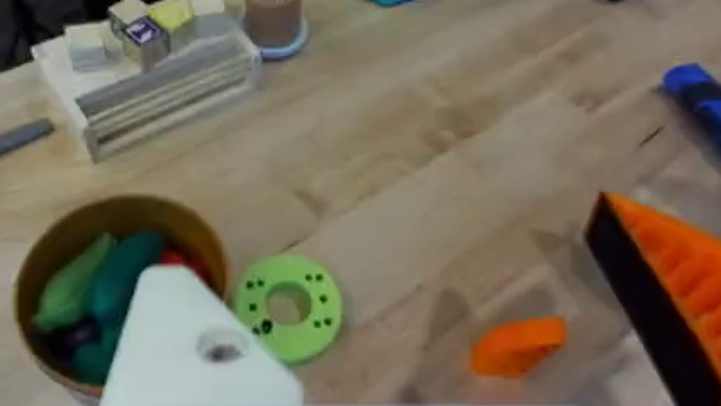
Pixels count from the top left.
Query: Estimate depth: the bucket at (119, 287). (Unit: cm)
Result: It's roughly 38.7 centimeters from the lens.
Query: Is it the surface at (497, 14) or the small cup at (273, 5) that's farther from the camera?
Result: The surface at (497, 14) is further.
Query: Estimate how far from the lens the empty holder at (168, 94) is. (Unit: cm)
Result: About 56.0 centimeters from the camera.
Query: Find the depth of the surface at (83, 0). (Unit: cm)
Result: I'd say 167.2 centimeters.
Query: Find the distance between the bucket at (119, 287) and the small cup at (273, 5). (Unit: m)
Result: Somewhere around 0.335 meters.
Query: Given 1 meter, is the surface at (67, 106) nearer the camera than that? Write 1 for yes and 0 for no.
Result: 1
